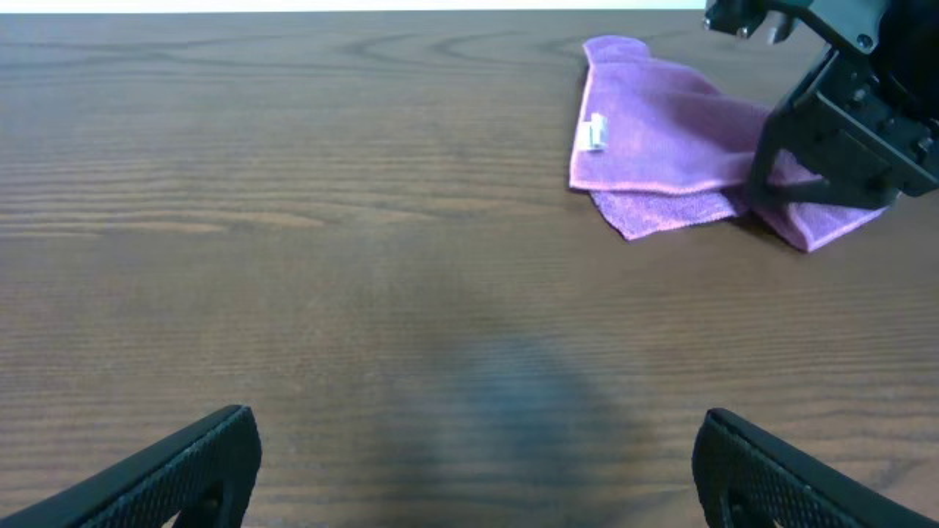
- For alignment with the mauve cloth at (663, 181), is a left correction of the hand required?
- No.
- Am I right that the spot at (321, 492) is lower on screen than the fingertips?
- Yes.
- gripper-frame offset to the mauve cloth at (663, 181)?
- 13.6 cm right / 2.4 cm down / 26.2 cm forward.
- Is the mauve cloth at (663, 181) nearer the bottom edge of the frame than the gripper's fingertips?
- No.
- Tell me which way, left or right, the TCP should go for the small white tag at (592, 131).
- Right.
